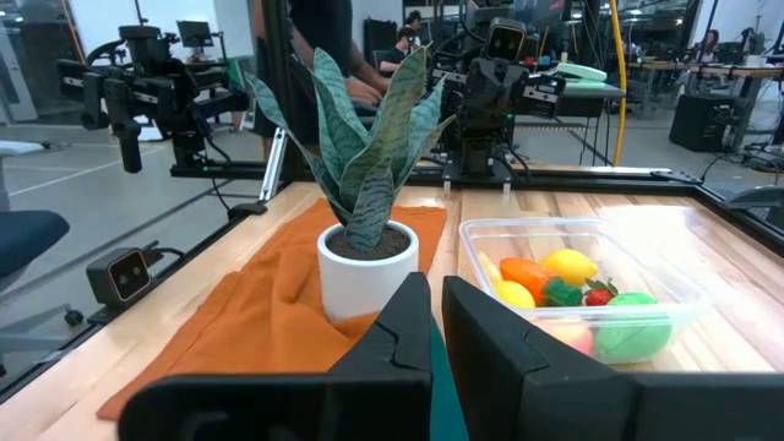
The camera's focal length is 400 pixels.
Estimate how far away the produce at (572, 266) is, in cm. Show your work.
Real size: about 3.9 cm
Edge pixels: (553, 252), (586, 277)
Size in pixels = sqrt((586 - 553)^2 + (277 - 252)^2) = 41 px
Depth = focal length * real size / size in pixels = 400 * 3.9 / 41 = 38.0 cm
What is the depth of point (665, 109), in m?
4.66
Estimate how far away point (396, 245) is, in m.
0.37
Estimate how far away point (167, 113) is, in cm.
66.6
